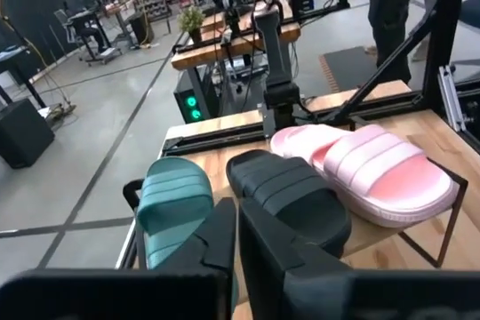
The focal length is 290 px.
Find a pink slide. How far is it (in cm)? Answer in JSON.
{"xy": [377, 168], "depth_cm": 32.0}
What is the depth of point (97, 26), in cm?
556.9
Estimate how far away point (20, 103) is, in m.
3.052
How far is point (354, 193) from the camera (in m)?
0.337
